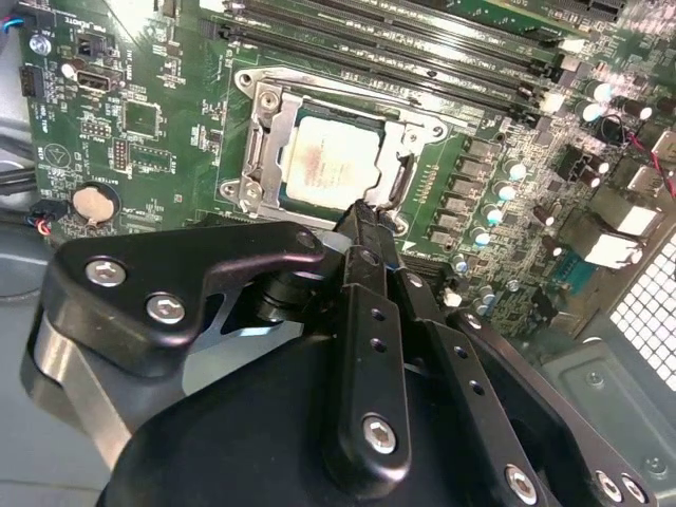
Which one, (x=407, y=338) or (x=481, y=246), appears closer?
(x=407, y=338)

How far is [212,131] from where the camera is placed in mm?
201

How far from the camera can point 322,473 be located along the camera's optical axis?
6.0 cm

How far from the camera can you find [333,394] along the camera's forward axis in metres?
0.070

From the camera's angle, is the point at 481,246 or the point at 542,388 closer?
the point at 542,388

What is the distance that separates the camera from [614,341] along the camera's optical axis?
218mm

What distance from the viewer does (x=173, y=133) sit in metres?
0.201

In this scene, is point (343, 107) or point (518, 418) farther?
point (343, 107)

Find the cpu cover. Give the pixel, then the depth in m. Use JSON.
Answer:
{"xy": [256, 138], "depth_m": 0.197}

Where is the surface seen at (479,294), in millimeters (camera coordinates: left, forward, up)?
(-89, 260, -26)

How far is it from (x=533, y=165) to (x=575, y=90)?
39 mm

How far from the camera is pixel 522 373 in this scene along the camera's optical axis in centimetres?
10.3

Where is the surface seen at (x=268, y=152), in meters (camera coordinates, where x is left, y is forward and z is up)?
(0.032, 0.201, 0.047)

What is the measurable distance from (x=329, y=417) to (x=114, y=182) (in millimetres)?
196

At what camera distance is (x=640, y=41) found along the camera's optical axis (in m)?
0.186

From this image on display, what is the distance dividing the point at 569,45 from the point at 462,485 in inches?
6.90

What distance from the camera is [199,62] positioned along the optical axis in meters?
0.185

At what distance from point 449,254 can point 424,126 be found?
7.9 centimetres
